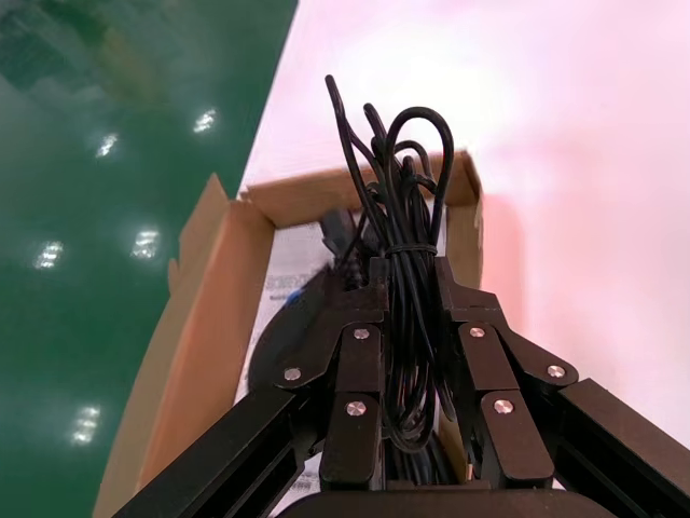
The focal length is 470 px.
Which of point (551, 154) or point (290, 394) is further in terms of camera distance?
point (551, 154)

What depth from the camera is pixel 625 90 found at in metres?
0.326

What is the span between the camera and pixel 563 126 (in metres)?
0.342

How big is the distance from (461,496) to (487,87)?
39.3 cm

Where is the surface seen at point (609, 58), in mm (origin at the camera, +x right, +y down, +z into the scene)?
(205, -155, 345)

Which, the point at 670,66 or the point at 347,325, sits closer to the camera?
the point at 347,325

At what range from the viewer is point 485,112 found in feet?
1.274

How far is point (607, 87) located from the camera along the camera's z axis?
1.100 feet

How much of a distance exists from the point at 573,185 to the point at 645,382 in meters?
0.141

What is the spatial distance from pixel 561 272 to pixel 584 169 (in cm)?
8.0

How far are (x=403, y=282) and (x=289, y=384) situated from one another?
62 millimetres

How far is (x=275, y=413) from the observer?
9.8cm

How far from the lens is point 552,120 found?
349 mm

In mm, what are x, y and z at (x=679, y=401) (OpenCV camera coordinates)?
(176, 75, 229)

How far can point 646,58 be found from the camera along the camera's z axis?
1.076 ft

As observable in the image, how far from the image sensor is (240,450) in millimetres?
89

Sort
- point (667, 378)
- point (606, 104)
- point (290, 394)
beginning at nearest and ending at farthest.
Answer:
point (290, 394)
point (667, 378)
point (606, 104)

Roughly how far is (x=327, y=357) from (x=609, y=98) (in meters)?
0.327

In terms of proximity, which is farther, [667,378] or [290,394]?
[667,378]

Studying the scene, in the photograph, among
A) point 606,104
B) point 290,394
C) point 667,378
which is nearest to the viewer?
point 290,394

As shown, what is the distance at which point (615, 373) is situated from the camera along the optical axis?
251 mm

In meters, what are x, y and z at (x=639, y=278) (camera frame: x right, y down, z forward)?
(0.177, 0.012, 0.266)

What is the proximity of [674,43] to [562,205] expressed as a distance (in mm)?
150
